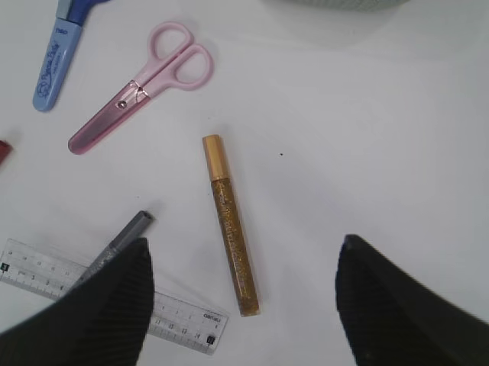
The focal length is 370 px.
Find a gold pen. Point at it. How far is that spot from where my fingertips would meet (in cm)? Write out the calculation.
Where the fingertips would meet: pixel (242, 247), depth ≈ 12.1 cm
Gold pen: pixel (226, 207), depth ≈ 26.0 cm
Ahead = object depth - fingertip depth = 26.0 - 12.1 = 13.9 cm
Right of the fingertips ≈ -1.2 cm
Down from the fingertips ≈ 0.2 cm
Total distance = sqrt(ahead^2 + right^2 + down^2) = sqrt(13.9^2 + (-1.2)^2 + 0.2^2) = 14.0 cm
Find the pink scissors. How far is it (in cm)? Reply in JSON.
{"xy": [157, 76], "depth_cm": 27.3}
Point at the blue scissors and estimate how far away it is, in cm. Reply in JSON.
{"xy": [72, 13], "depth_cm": 27.4}
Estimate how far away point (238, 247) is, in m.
0.259
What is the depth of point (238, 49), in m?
0.275
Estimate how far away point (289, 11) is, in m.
0.274
